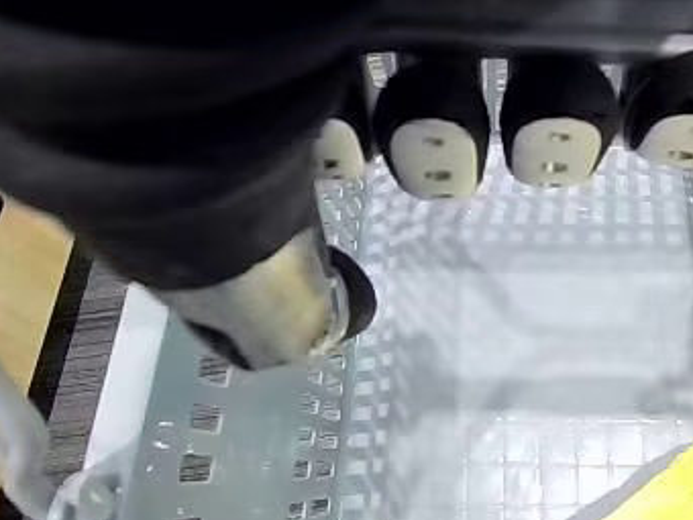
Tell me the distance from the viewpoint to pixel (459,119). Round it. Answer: Approximately 3 inches.
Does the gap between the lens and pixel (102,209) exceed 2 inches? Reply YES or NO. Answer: YES.
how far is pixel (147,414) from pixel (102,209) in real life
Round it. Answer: Approximately 5 inches.
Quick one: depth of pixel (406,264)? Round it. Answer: Approximately 16 inches.
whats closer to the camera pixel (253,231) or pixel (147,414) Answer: Pixel (253,231).
